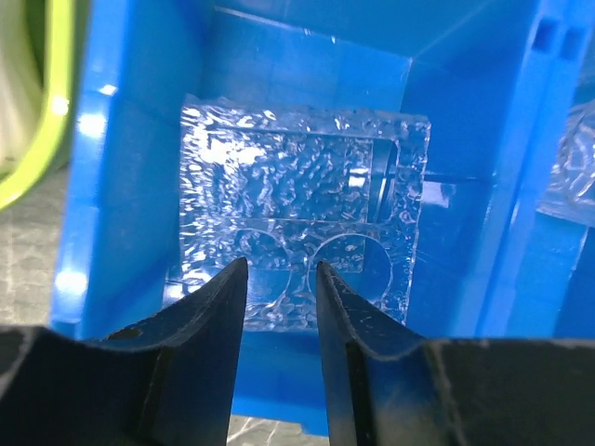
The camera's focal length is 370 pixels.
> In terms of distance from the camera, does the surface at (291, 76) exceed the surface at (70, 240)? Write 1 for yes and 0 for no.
1
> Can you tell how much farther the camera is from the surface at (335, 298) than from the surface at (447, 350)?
0.068 metres
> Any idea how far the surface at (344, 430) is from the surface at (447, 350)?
0.053 metres
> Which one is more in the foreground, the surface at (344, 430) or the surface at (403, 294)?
the surface at (344, 430)
